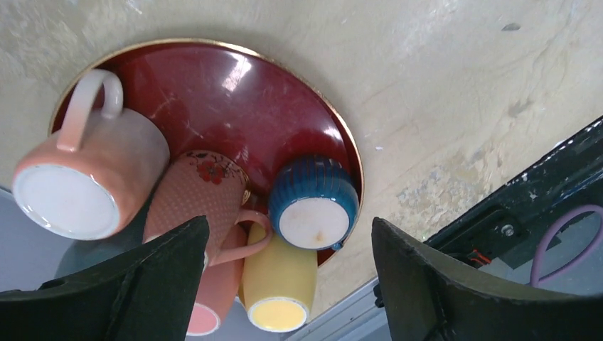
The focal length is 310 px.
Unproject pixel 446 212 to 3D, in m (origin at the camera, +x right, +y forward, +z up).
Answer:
(0.165, 0.357, -0.047)

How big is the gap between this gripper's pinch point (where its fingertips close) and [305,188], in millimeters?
112

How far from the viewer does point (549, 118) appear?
0.963ft

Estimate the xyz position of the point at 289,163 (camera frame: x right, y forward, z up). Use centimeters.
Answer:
(-1.6, 30.1, 1.0)

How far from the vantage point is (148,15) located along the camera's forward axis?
23.9cm

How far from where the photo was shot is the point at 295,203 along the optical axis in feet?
0.850

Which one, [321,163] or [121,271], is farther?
[321,163]

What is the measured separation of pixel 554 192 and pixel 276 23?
0.347m

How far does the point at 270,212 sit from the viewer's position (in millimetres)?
280

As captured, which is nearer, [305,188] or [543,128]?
[305,188]

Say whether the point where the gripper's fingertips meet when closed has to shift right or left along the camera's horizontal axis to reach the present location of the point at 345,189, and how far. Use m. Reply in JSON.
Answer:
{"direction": "right", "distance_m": 0.043}

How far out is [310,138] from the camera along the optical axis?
298mm

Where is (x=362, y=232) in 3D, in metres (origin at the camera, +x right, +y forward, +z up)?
(0.068, 0.371, -0.072)

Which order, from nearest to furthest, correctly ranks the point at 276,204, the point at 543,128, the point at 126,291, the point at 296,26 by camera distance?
the point at 126,291
the point at 296,26
the point at 276,204
the point at 543,128

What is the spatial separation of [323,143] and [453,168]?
144 millimetres

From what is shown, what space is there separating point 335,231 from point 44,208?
0.228 m

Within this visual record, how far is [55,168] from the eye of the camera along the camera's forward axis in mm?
205

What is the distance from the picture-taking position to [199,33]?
24.7cm

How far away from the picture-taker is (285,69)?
24.3 cm

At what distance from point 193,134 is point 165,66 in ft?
0.213

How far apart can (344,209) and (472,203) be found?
180 mm

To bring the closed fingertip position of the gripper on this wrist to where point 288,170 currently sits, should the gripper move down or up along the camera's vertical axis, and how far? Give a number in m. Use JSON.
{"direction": "up", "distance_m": 0.027}

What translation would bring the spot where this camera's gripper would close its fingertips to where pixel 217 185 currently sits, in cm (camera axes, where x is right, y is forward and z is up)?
(-7.0, 12.3, 1.3)

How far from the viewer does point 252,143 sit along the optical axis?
0.300 m

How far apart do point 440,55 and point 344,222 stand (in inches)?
6.55

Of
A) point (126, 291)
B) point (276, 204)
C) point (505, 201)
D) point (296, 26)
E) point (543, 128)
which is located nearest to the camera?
point (126, 291)

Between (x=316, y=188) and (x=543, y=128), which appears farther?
(x=543, y=128)
